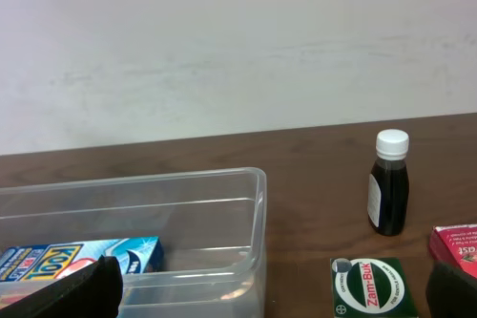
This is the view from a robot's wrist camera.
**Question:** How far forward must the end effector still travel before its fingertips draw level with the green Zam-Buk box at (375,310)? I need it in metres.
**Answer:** 0.101

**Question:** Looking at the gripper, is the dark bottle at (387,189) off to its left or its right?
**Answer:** right

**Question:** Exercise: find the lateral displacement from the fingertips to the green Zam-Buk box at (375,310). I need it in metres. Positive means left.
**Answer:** -0.078

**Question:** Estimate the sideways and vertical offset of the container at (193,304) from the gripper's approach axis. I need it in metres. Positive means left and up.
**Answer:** 0.054, -0.094

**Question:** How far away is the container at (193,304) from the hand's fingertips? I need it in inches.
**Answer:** 5.2

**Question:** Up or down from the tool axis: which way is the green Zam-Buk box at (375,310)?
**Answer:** down

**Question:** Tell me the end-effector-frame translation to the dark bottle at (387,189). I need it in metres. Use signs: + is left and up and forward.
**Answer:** -0.113, -0.075, 0.203

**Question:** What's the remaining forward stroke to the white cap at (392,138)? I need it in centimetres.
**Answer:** 20.3

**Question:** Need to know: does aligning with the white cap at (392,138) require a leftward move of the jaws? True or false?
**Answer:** false

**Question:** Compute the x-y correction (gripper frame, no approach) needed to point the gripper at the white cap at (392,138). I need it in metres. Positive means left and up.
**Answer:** -0.109, -0.022

